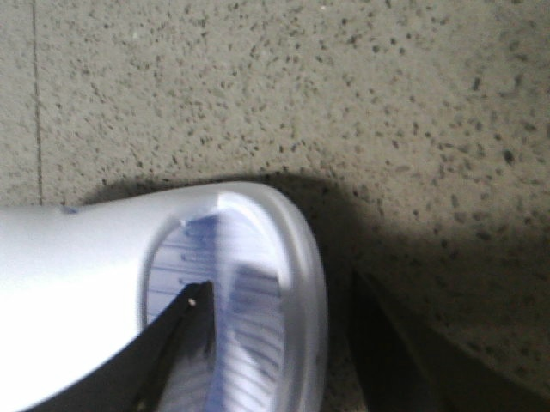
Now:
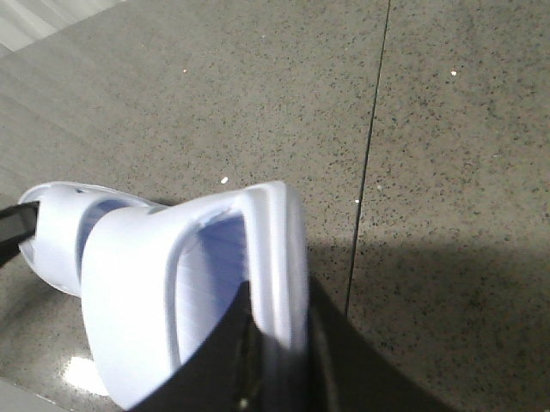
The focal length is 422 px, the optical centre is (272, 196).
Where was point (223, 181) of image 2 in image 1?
out of view
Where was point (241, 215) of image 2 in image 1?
moved
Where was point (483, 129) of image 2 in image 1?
[154, 116]
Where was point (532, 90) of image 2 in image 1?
[206, 30]
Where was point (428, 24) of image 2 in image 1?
out of view
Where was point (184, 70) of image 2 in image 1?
out of view
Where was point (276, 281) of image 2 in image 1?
moved
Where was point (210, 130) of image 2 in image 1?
out of view
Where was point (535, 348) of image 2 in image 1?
out of view
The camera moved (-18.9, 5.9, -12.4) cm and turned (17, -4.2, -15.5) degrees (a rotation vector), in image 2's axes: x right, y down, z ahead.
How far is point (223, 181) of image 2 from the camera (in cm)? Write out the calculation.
In image 1: out of view, so can't triangulate
Depth ≈ 44.1 cm
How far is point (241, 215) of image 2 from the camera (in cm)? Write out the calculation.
In image 1: it moved, so can't triangulate
Depth ≈ 12.0 cm
